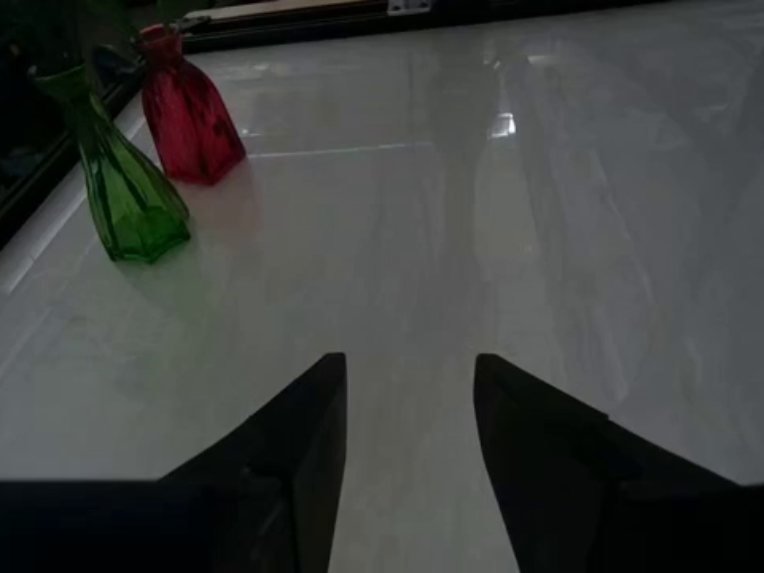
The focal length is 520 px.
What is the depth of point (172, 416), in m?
0.267
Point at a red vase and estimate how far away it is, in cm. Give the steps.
Pixel: (198, 142)
Edge pixels: (148, 120), (215, 90)
Size in pixels = sqrt((215 - 148)**2 + (120 - 90)**2) = 73 px
Actual size ~ 5.5 cm
Depth = focal length * actual size / size in pixels = 520 * 5.5 / 73 = 39.2 cm
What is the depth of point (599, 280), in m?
0.294
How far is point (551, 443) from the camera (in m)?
0.072
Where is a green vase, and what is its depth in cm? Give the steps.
Pixel: (137, 207)
Edge pixels: (67, 71), (159, 256)
Size in pixels = sqrt((159 - 67)**2 + (256 - 71)**2) = 207 px
Actual size ~ 12.4 cm
Depth = focal length * actual size / size in pixels = 520 * 12.4 / 207 = 31.1 cm
